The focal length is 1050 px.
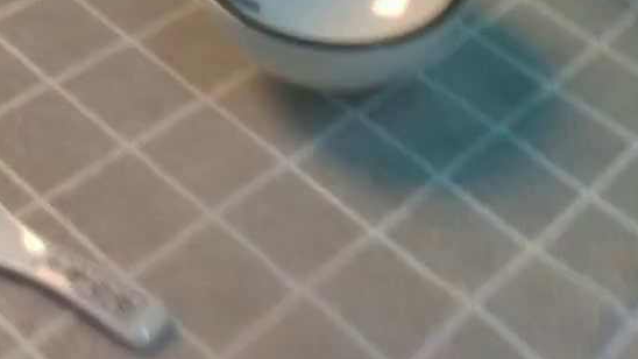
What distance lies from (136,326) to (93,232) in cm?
4.8

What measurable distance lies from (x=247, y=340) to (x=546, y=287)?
4.40 inches

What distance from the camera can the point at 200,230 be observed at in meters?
0.412

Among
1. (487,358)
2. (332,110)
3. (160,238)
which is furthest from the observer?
(332,110)

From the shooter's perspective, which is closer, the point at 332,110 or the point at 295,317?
the point at 295,317

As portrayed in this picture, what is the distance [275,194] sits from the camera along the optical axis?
0.424m

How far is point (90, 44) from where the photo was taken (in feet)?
1.559

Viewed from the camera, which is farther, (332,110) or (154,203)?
(332,110)

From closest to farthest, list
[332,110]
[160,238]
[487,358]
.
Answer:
[487,358], [160,238], [332,110]

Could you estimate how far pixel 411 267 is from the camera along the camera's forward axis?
402 mm

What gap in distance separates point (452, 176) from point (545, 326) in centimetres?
7.7

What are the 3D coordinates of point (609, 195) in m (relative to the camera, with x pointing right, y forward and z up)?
(0.119, 0.427, -0.007)

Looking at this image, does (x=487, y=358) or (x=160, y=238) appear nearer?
(x=487, y=358)

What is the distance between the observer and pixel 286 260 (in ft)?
1.324

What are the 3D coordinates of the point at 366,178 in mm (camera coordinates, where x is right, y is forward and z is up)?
(19, 430, 0)

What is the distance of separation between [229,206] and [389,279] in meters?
0.069

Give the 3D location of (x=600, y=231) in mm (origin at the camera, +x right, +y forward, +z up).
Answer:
(112, 415, -22)

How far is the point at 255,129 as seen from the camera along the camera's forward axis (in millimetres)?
446

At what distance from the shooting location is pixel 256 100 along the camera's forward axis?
45.6 centimetres

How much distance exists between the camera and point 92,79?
461mm

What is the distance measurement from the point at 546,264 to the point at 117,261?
0.159 meters

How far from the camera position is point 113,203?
420mm

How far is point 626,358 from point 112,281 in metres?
0.185
